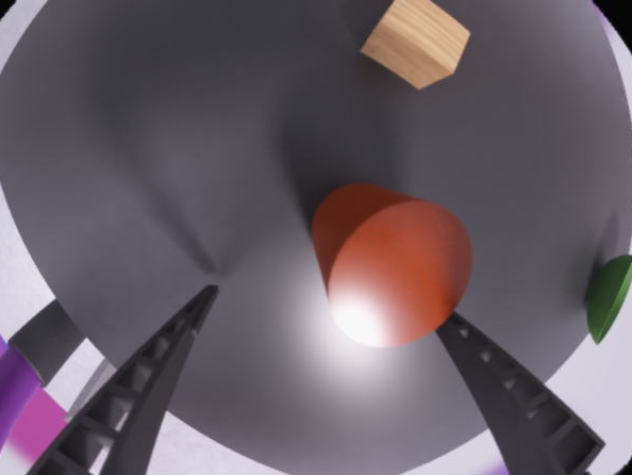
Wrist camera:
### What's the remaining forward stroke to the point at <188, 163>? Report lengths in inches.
0.4 in

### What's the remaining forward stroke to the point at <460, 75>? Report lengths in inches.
0.6 in

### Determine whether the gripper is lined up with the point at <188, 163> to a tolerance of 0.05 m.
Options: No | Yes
No

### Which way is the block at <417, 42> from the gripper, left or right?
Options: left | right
right

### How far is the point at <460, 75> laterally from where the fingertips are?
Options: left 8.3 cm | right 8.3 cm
right 8.3 cm

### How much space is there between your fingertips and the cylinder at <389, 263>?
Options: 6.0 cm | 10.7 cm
6.0 cm

